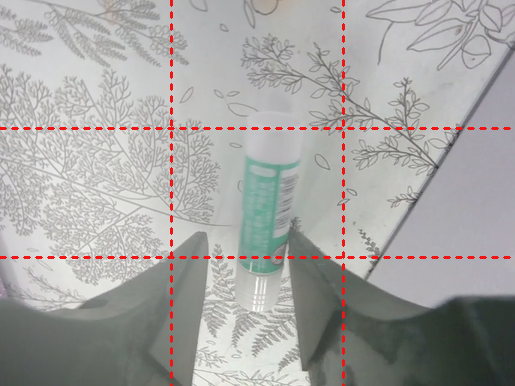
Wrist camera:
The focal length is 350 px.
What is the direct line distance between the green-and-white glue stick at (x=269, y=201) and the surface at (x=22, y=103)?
4.1 inches
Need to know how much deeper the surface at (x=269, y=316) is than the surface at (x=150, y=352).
4.5 inches
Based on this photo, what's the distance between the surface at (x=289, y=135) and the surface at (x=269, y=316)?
3.9 inches
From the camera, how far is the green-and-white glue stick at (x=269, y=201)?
4.9 inches
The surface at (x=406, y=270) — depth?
6.2 inches
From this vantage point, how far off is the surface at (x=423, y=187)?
5.4 inches
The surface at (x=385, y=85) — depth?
4.7 inches
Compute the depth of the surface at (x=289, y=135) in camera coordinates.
4.6 inches
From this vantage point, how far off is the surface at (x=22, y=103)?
5.2 inches
